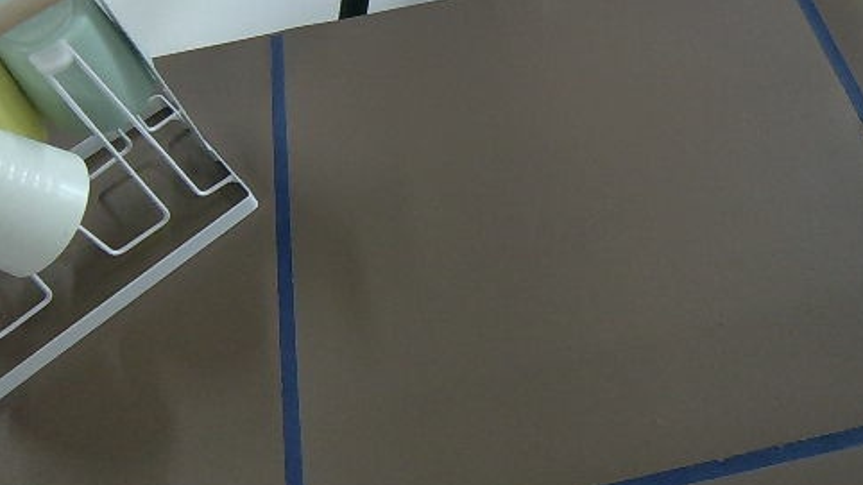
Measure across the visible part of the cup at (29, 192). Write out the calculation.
Actual span ≈ 7.3 cm
Endpoints: (29, 140), (29, 274)
Span in the image = 274 - 140 = 134 px
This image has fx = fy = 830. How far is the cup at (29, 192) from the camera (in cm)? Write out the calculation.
Distance = focal length * actual span / span in the image = 830 * 7.3 / 134 = 45.2 cm
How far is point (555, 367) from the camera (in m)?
0.493
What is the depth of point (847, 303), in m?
0.499
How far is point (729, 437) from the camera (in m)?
0.464
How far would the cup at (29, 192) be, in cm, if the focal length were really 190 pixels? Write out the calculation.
Distance = focal length * actual span / span in the image = 190 * 7.3 / 134 = 10.4 cm
